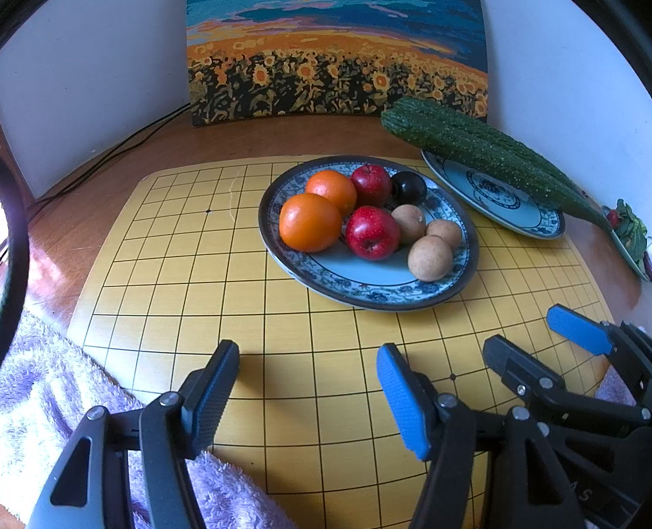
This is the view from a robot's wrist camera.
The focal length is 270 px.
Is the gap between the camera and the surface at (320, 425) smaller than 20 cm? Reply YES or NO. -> YES
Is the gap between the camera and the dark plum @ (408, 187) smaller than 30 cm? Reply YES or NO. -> YES
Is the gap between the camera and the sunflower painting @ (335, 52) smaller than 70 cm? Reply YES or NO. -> YES
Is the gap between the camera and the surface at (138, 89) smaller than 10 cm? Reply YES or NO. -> NO
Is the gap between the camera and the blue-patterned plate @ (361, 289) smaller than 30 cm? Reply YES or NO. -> YES
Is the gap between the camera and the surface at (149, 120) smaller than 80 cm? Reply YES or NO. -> YES
